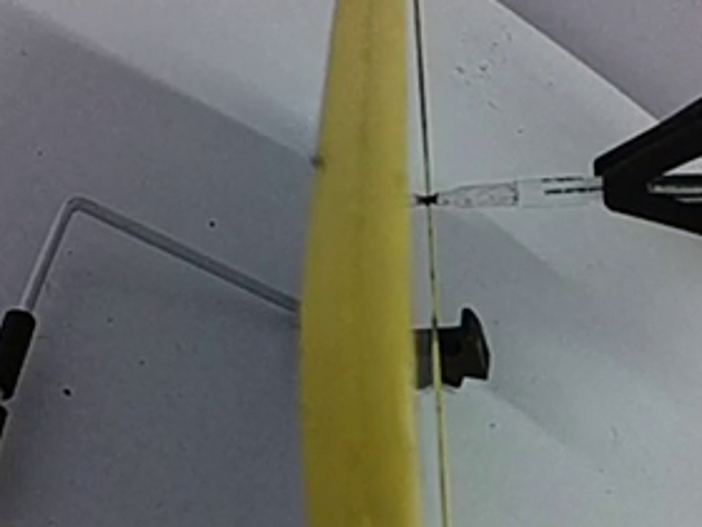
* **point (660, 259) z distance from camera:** 0.493 m
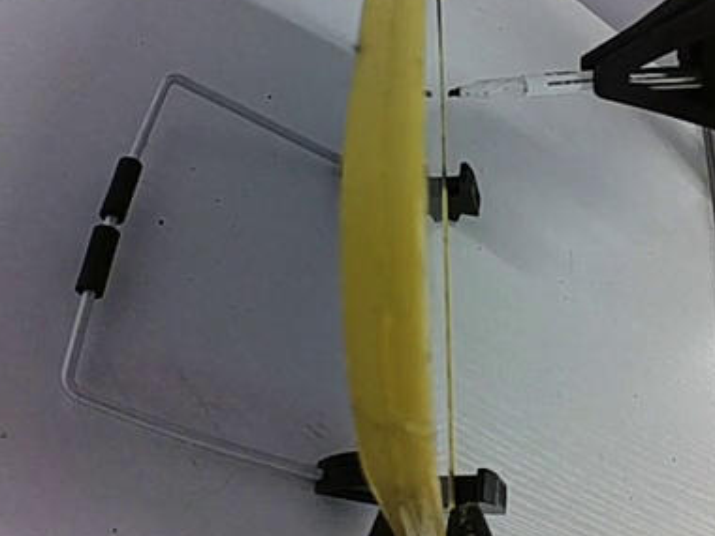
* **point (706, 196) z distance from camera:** 0.503 m
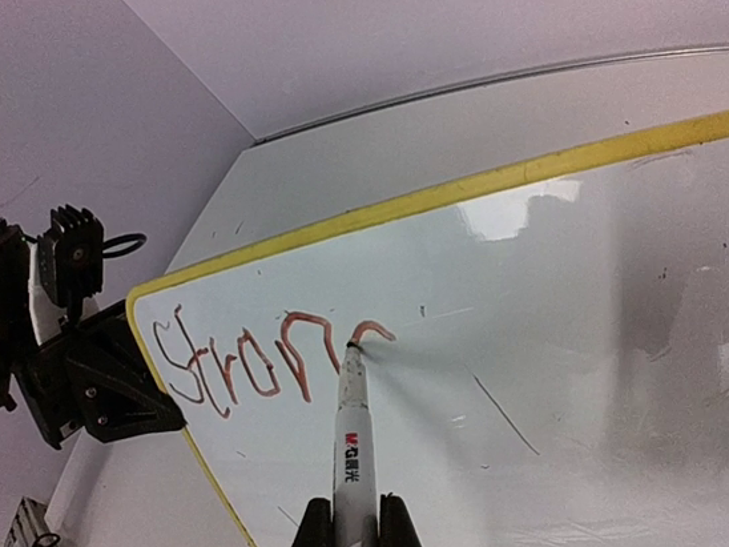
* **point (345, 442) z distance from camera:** 0.114 m
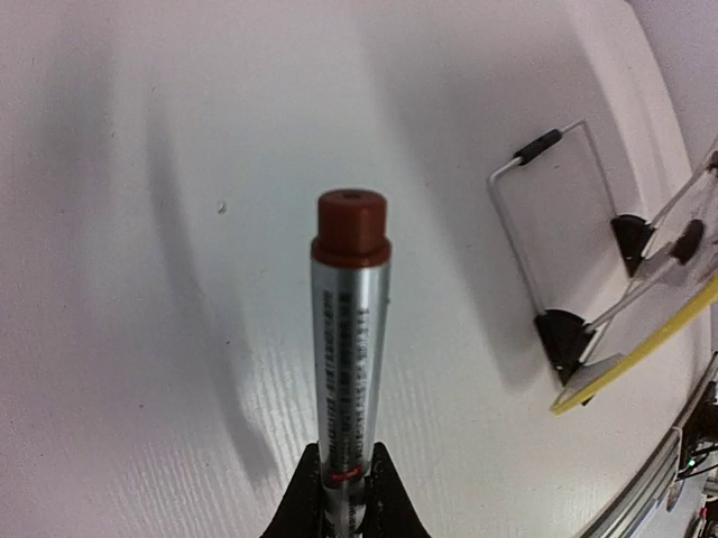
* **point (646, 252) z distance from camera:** 0.280 m
